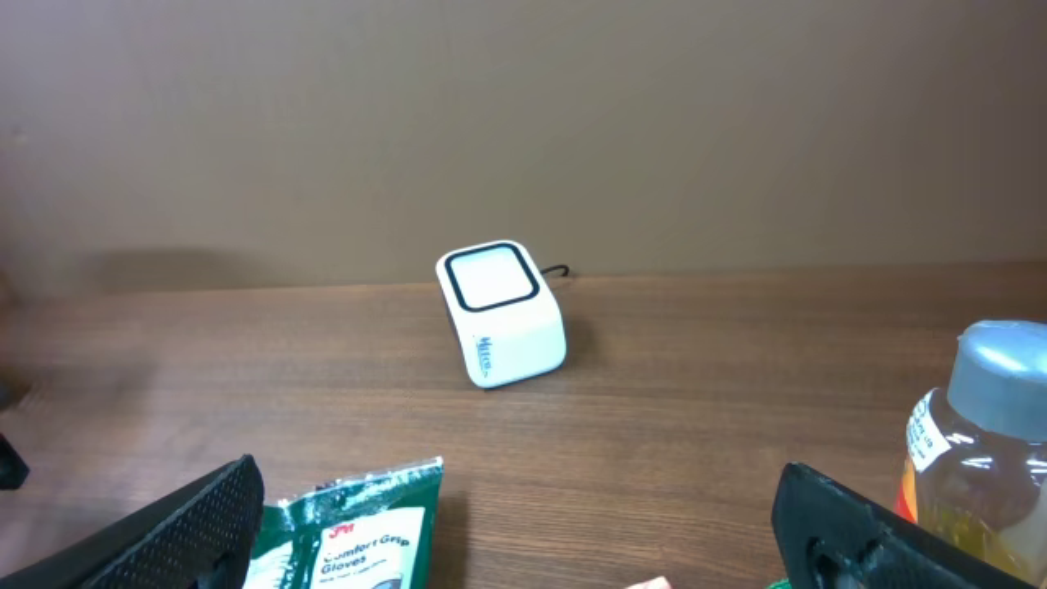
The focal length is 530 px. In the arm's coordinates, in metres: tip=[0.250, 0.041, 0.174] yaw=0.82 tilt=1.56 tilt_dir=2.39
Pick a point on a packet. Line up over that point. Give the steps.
Packet: at (344, 539)
Where the gripper would land: below the picture
Gap right in the picture ≈ -0.119 m
Gap up in the picture ≈ 0.136 m
Picture right, in the arm's axes = (cos(yaw), sin(yaw)) = (cos(0.82), sin(0.82)) = (0.682, 0.731)
Picture up, in the arm's axes = (-sin(yaw), cos(yaw)) = (-0.731, 0.682)
Move = gap right × picture right + gap up × picture up = -0.119 × (0.682, 0.731) + 0.136 × (-0.731, 0.682) = (-0.181, 0.006) m
New position = tip + move = (0.250, 0.041) + (-0.181, 0.006) = (0.069, 0.047) m
Length of the move = √((-0.181)² + 0.006²) = 0.181 m
Already lined up (within 0.02 m)? 0.181 ≥ 0.02, so no
